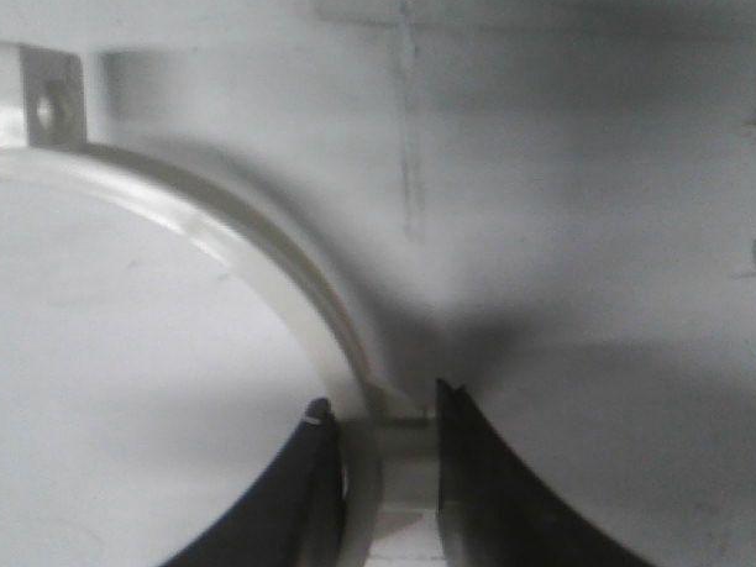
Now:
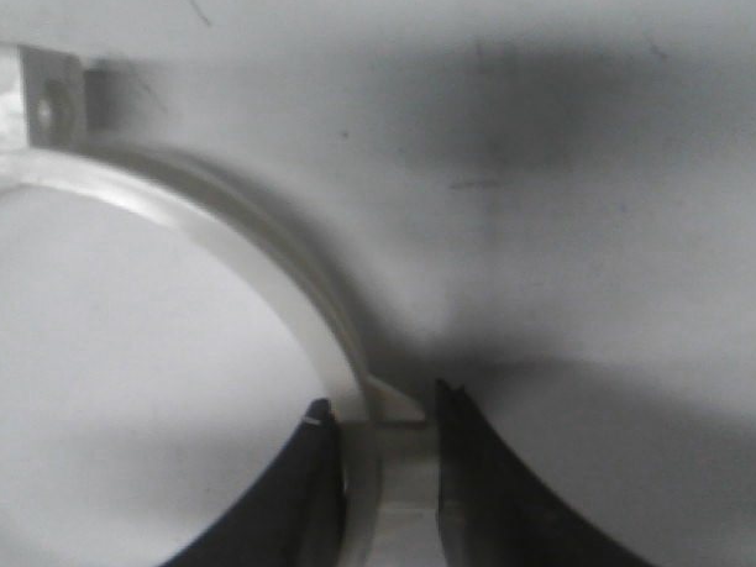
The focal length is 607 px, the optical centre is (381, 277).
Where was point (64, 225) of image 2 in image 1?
out of view
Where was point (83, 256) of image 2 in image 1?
out of view
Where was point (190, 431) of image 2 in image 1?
out of view
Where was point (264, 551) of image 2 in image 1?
on the gripper
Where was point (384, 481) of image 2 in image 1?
moved
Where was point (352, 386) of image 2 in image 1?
moved
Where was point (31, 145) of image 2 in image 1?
moved
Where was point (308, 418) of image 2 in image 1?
on the gripper
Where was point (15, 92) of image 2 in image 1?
moved
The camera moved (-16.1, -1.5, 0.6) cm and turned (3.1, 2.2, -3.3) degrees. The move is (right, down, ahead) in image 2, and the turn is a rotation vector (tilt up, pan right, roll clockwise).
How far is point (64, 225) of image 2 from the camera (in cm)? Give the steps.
Match in image 1: out of view, so can't triangulate
Depth ≈ 12.5 cm
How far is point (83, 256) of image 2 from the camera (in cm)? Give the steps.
Match in image 1: out of view, so can't triangulate
Depth ≈ 12.6 cm
